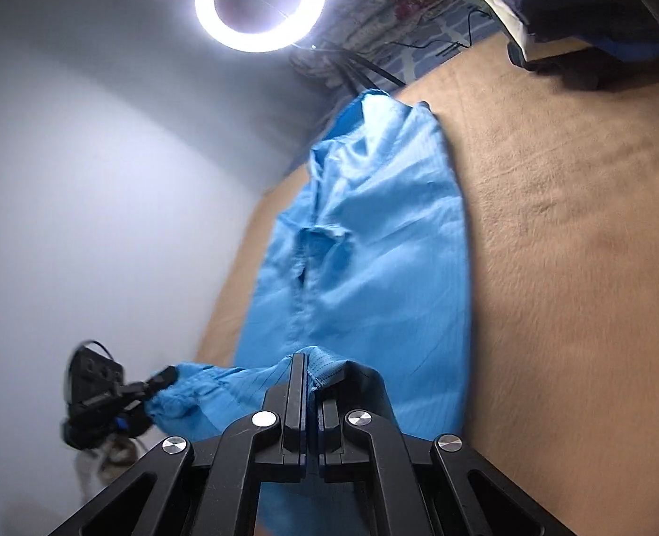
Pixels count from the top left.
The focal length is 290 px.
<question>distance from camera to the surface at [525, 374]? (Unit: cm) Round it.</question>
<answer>The camera is 11 cm from the surface at [525, 374].</answer>
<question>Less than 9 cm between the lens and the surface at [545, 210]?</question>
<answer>no</answer>
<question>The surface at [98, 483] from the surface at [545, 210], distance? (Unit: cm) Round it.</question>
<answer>Looks like 44 cm.</answer>
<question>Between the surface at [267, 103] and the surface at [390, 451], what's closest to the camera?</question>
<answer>The surface at [390, 451] is in front.</answer>
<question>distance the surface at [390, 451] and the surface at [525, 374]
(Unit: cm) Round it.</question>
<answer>Just about 9 cm.</answer>
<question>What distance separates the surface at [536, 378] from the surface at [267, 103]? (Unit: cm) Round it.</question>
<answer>Looks like 94 cm.</answer>
